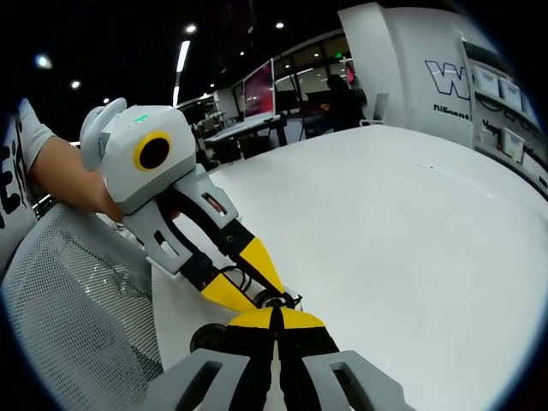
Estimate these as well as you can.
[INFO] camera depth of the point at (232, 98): 362.9 cm
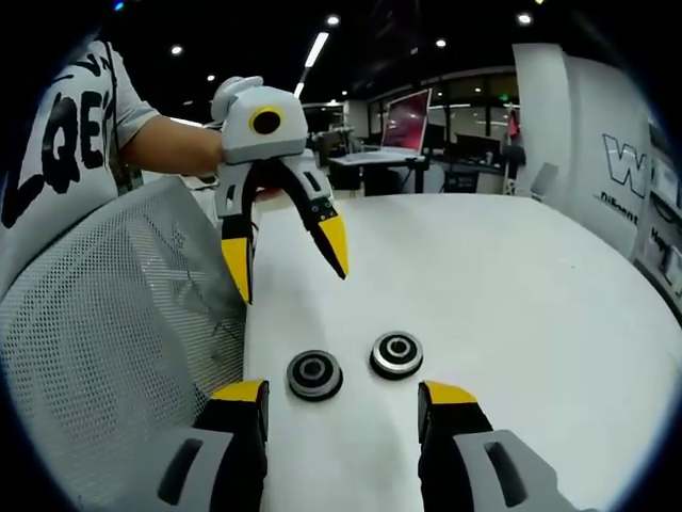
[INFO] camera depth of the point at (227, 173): 16.9 cm
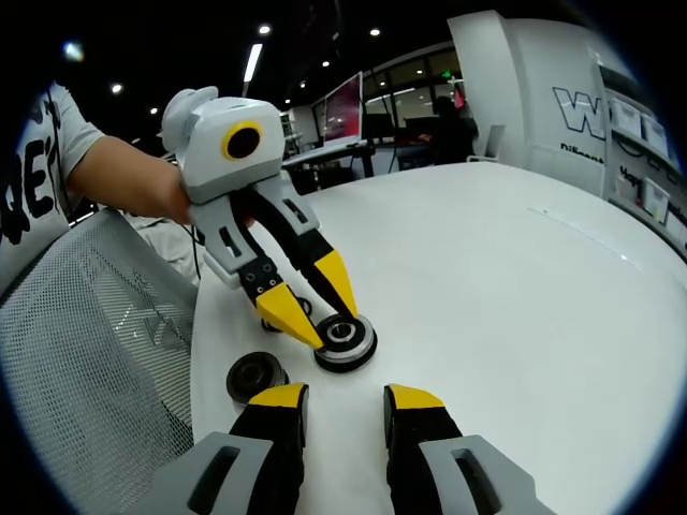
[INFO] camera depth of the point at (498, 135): 128.8 cm
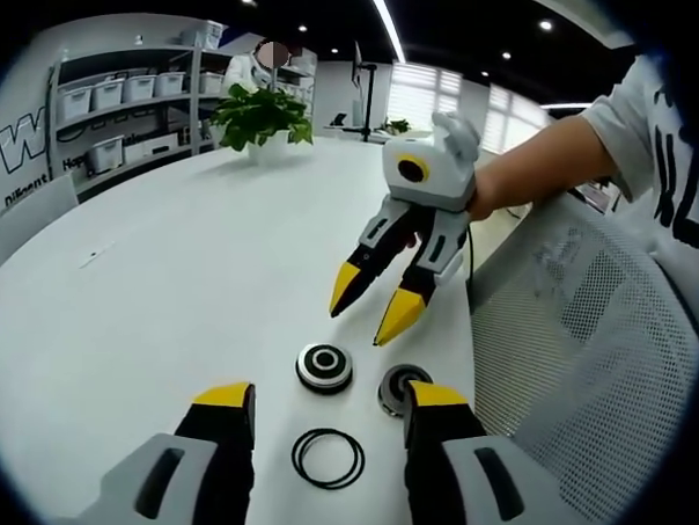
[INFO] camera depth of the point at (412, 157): 17.4 cm
